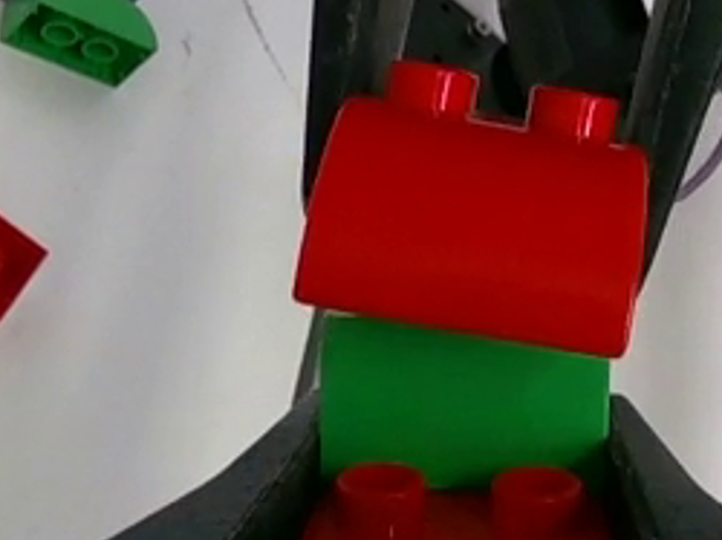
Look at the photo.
Q1. Counting the green brick at (64,18) and the red lego at (449,220), how many lie further left in the image than the red lego at (449,220): none or one?
A1. one

Q2. Measuring each object's horizontal distance from the right edge of the image, which is farther, the red lego at (449,220) or the green brick at (64,18)?
A2. the green brick

Q3. Is it false that the green brick at (64,18) is closer to the camera than the red lego at (449,220)?
A3. yes

Q4. Treating the image as a 2D array with row 0 at the bottom, is the green brick at (64,18) in a higher-numbered row than the red lego at (449,220)?
A4. yes

